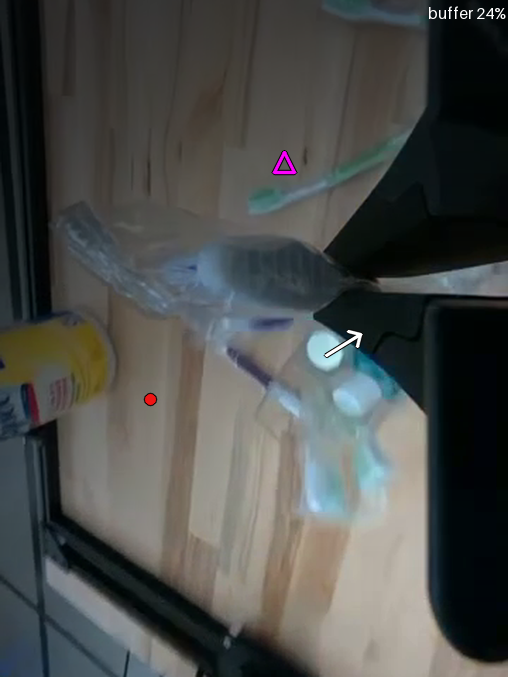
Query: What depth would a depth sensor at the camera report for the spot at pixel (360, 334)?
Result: Close to 8.0 cm.
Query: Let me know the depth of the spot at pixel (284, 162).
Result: 34.6 cm.
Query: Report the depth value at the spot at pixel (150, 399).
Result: Its depth is about 50.2 cm.
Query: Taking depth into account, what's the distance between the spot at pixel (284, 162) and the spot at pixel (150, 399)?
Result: It's about 28.7 cm.
